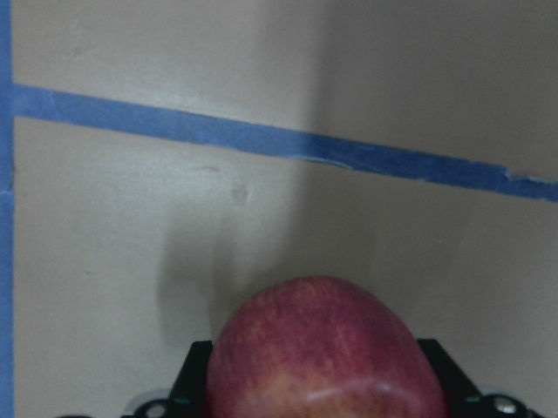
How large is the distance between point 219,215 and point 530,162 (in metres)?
0.11

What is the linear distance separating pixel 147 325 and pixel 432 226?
4.40 inches

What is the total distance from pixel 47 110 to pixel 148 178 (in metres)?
0.04

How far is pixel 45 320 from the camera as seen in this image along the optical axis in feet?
0.49

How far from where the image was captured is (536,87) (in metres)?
0.14

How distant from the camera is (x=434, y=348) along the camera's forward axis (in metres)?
0.14

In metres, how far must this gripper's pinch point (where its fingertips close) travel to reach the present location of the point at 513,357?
0.08

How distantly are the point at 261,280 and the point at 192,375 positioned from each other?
0.133 feet

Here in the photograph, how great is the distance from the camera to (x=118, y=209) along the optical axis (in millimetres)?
140

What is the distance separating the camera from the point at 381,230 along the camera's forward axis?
0.482 feet

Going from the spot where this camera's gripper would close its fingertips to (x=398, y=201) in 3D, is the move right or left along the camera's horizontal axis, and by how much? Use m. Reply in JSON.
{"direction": "right", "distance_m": 0.029}

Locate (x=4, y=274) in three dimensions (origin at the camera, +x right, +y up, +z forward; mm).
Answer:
(-99, -23, 144)

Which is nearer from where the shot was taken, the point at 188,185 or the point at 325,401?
the point at 325,401

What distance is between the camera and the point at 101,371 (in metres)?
0.16

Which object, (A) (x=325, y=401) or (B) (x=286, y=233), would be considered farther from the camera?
(B) (x=286, y=233)

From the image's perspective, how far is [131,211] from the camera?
0.14 metres

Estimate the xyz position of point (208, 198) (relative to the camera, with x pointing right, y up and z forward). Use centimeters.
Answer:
(-2.5, 0.4, 14.0)

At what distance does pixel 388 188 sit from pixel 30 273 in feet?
0.43

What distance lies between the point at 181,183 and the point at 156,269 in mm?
34

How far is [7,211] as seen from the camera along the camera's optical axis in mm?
138

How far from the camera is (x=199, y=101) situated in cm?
13.2

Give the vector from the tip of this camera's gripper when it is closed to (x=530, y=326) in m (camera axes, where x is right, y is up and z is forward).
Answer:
(0.087, 0.011, 0.001)

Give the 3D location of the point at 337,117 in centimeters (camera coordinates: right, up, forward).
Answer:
(1.9, 3.1, 13.5)
